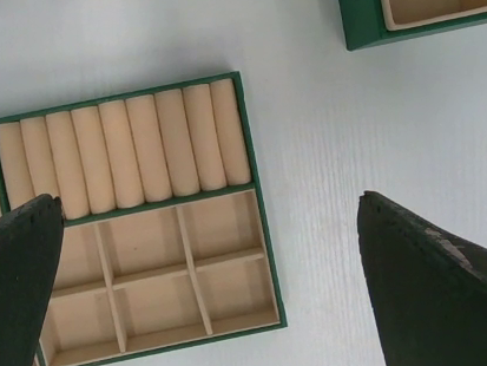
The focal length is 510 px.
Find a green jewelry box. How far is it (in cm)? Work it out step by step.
Position in the image: (142, 155)
Edges: (54, 108), (105, 362)
Apparent span = sqrt((105 - 54)^2 + (362 - 108)^2) = 259 px
Physical span ≈ 15.3 cm
Depth = focal length * physical span / apparent span = 510 * 15.3 / 259 = 30.1 cm
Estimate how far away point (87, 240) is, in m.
0.311
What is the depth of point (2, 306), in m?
0.106
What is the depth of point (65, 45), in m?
0.309
